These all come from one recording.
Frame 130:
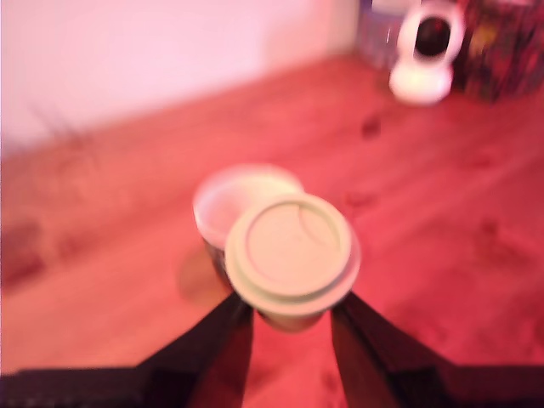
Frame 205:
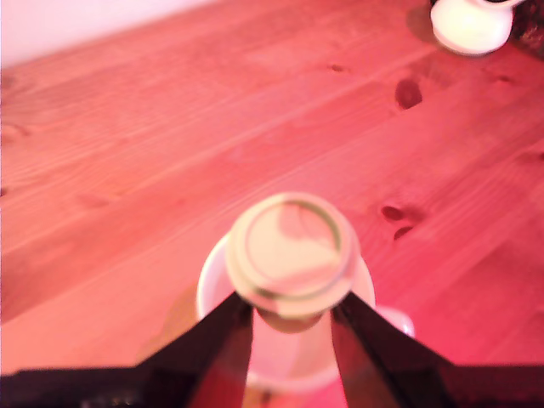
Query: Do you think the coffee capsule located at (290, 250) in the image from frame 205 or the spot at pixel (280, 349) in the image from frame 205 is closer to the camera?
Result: The coffee capsule located at (290, 250) in the image from frame 205 is nearer the lens.
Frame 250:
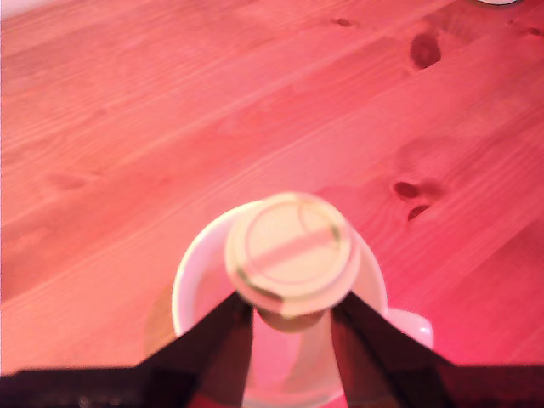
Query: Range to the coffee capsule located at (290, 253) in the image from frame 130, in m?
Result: About 0.093 meters.
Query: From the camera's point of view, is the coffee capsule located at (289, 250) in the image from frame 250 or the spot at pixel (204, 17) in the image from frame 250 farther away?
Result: That's the spot at pixel (204, 17) in the image from frame 250.
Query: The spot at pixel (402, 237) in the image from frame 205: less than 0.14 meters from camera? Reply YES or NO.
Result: NO
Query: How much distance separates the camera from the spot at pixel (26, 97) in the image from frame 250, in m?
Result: I'd estimate 0.287 meters.
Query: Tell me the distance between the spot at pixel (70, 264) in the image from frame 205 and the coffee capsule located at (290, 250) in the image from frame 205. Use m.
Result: Straight line: 0.219 meters.
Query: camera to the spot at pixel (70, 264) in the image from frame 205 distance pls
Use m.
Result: The spot at pixel (70, 264) in the image from frame 205 sits about 0.259 meters away.
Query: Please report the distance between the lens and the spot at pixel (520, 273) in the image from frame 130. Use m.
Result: Close to 0.372 meters.
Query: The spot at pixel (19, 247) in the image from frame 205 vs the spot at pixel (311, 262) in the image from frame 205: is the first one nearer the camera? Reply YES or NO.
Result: NO
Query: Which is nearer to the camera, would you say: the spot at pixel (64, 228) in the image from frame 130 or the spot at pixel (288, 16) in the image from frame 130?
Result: Going with the spot at pixel (64, 228) in the image from frame 130.
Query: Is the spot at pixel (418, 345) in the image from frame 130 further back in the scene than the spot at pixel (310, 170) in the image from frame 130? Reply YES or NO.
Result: NO
